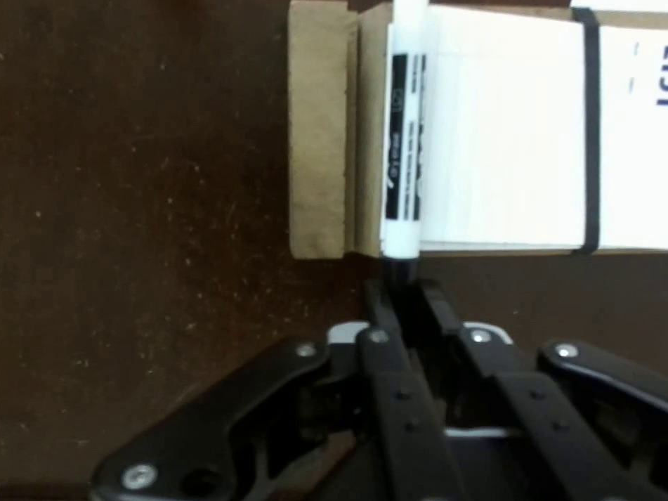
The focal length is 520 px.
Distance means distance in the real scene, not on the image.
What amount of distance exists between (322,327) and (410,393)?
0.10m

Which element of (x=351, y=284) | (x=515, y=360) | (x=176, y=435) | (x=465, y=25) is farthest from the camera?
(x=351, y=284)

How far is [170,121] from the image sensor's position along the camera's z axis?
0.17 m

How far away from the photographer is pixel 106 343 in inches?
7.12

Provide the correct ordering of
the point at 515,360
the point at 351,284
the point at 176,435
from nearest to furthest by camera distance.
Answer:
the point at 176,435 → the point at 515,360 → the point at 351,284

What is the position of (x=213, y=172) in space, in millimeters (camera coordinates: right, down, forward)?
(-42, -27, 178)

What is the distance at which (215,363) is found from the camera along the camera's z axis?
189mm

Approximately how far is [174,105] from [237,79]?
0.076ft

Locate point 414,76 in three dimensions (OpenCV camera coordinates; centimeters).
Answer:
(2.2, -4.9, 14.7)

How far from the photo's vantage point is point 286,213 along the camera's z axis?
18.4 centimetres

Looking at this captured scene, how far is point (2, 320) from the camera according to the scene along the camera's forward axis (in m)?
0.17

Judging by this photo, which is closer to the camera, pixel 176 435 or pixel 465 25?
pixel 176 435

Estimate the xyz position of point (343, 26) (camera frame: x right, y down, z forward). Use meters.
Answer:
(0.003, -0.069, 0.159)

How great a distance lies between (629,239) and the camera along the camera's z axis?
178 millimetres

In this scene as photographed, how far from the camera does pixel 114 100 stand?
0.554 feet

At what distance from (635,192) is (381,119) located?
0.293 ft

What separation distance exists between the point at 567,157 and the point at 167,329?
0.15 metres

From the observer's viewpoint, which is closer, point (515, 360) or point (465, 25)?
point (515, 360)

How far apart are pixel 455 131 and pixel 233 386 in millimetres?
108

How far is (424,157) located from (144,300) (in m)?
0.11

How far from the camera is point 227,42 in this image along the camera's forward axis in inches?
6.76

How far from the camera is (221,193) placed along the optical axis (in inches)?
7.06
